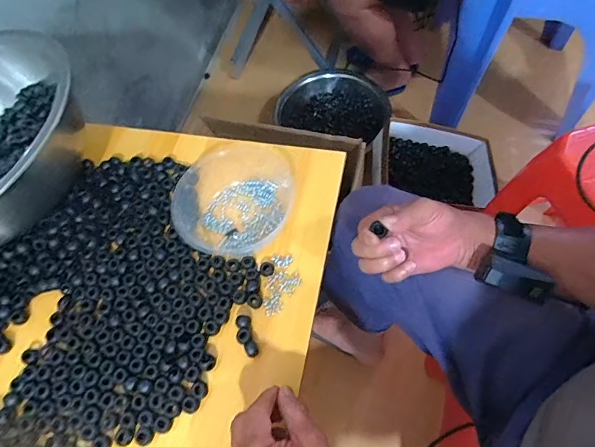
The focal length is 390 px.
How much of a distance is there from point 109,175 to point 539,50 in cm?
126.2

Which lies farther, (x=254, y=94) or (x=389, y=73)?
(x=254, y=94)

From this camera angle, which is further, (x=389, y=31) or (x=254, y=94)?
(x=254, y=94)

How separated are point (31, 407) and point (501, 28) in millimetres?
1014

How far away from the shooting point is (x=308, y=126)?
1162 millimetres

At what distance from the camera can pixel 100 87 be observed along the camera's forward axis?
0.91m

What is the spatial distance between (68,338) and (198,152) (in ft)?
0.90

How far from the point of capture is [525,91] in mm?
1105

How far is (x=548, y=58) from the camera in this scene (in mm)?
1151

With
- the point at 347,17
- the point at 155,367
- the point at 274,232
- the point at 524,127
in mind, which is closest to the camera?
the point at 155,367

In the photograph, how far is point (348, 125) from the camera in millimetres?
1157

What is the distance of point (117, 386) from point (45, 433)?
7.4 centimetres

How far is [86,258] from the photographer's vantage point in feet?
1.61

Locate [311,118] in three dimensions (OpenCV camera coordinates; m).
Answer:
(0.043, -0.307, 1.157)

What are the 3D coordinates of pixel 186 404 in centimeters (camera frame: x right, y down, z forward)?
(-11.1, 18.2, 40.9)

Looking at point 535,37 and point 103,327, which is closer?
point 103,327

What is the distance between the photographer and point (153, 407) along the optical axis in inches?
16.17

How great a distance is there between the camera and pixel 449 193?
963mm

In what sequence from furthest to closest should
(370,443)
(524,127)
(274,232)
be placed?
(524,127) → (370,443) → (274,232)

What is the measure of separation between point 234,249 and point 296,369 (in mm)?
156

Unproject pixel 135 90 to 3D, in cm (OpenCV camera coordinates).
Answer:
(-39.9, -32.9, 100.3)

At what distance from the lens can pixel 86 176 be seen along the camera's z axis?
54.4cm

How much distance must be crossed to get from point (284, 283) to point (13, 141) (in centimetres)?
39.4
